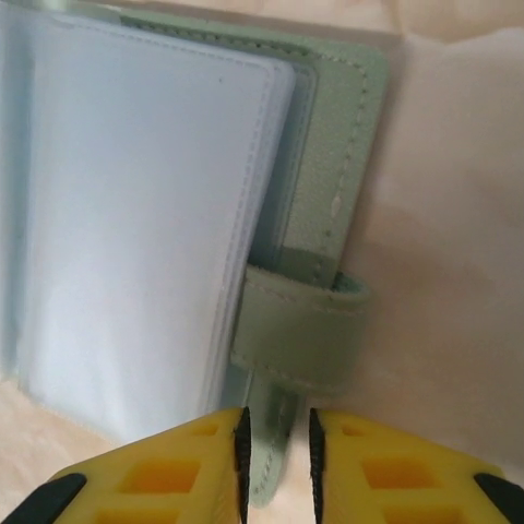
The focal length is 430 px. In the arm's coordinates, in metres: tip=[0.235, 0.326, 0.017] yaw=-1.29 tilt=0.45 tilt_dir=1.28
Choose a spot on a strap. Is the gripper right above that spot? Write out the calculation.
Strap: at (300, 333)
Going straight down, the gripper lands at: (290, 416)
Gap right in the image ≈ 0.005 m
Gap up in the image ≈ 0.024 m
Image right, in the arm's axes = (cos(yaw), sin(yaw)) = (cos(-1.29), sin(-1.29)) = (0.277, -0.961)
Image up, in the arm's axes = (-sin(yaw), cos(yaw)) = (0.961, 0.277)
Move = gap right × image right + gap up × image up = 0.005 × (0.277, -0.961) + 0.024 × (0.961, 0.277) = (0.024, 0.002) m
Goal = tip + move = (0.235, 0.326) + (0.024, 0.002) = (0.259, 0.328) m
Length of the move = √(0.024² + 0.002²) = 0.024 m
Lined up (within 0.02 m)? 0.024 ≥ 0.02, so no
